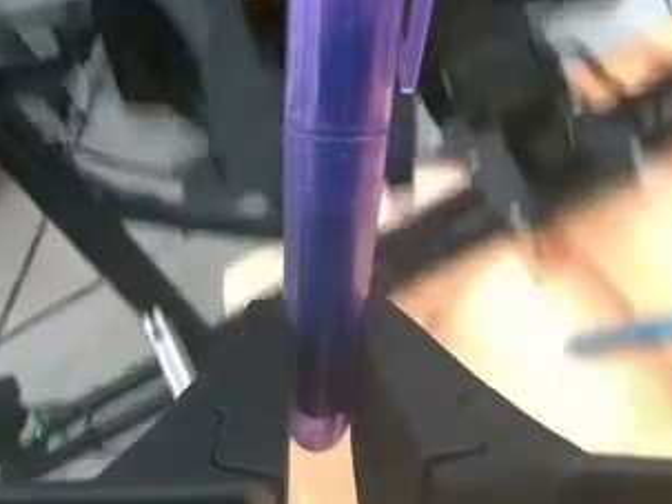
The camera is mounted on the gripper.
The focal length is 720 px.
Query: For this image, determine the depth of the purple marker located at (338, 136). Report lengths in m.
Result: Estimated at 0.081 metres.
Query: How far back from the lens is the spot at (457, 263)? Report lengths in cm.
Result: About 66.0 centimetres.
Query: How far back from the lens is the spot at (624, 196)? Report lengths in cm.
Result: Roughly 61.9 centimetres.
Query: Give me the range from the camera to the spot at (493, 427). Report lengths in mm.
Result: Around 70 millimetres.
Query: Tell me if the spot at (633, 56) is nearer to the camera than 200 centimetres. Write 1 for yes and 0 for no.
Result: 1
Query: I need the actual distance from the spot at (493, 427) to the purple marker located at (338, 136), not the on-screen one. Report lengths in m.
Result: They're about 0.034 metres apart.
